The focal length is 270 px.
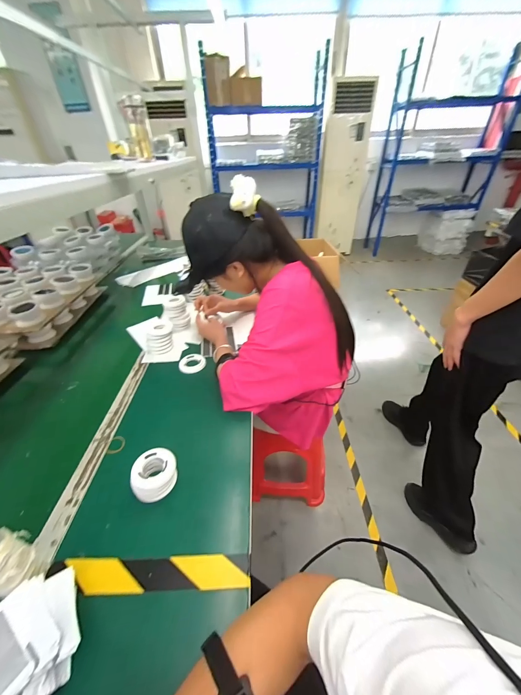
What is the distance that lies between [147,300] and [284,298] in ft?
2.435

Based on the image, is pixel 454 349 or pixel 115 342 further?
pixel 115 342

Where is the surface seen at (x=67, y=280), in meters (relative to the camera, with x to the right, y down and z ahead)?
(-0.735, -0.257, 1.015)

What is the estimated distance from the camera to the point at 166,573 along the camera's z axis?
1.308 ft

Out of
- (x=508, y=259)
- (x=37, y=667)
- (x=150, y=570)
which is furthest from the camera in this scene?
(x=508, y=259)

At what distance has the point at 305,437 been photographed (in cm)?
83.8

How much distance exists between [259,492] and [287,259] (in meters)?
0.890

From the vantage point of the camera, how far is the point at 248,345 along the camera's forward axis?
23.48 inches

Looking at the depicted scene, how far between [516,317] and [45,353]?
1.292 meters

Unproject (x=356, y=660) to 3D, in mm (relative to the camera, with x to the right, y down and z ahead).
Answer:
(79, 257, 219)

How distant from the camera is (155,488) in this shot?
0.461 meters

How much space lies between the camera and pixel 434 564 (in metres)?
0.982

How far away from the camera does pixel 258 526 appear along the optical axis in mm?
1080

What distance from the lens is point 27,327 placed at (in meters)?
0.825

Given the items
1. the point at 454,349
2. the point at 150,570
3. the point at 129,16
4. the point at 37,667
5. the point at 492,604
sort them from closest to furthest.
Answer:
1. the point at 37,667
2. the point at 150,570
3. the point at 454,349
4. the point at 492,604
5. the point at 129,16

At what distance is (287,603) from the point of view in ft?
1.028

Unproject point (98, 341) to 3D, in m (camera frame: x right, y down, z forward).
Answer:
(-0.643, -0.026, 1.054)

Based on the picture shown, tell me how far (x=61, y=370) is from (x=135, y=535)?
0.591 meters

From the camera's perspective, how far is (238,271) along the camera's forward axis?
2.138 ft

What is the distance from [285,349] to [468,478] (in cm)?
83.5

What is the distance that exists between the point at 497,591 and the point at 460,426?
0.661 m

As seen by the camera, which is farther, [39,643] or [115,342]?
[115,342]
